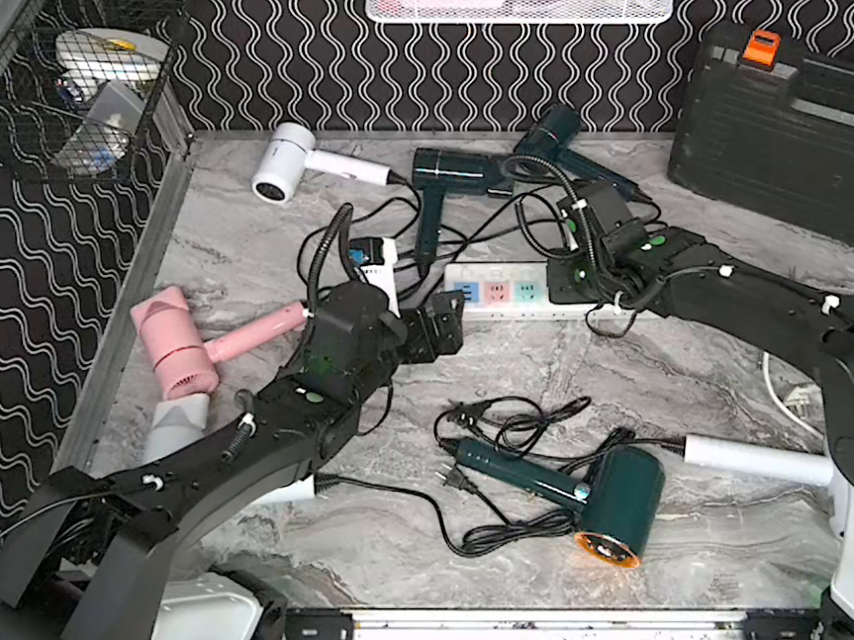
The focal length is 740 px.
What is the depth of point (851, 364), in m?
0.496
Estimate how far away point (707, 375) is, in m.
0.966
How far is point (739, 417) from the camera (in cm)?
92.8
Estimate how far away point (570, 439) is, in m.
0.910
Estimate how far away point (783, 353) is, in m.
0.567
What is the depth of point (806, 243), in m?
1.103
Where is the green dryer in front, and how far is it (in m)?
(617, 500), 0.815 m
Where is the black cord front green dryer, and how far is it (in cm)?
(527, 422), 87.8 cm
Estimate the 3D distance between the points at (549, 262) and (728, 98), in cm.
33.9
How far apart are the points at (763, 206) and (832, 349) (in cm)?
60.9
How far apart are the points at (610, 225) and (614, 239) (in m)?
0.016
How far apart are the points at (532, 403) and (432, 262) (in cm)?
24.8
